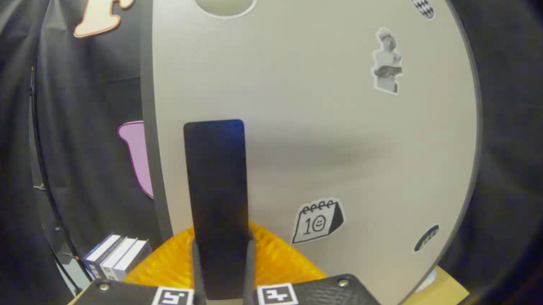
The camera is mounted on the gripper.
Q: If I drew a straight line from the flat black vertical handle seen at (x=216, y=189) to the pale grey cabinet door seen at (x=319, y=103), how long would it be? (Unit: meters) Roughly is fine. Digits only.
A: 0.10
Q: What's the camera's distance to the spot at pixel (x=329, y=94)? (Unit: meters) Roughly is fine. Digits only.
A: 0.17
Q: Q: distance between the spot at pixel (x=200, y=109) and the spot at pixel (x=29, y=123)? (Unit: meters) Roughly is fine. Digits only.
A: 0.79
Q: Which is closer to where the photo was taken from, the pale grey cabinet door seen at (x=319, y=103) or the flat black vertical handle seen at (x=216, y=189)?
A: flat black vertical handle
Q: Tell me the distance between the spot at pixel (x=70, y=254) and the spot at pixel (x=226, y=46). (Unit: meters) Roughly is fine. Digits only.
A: 1.00
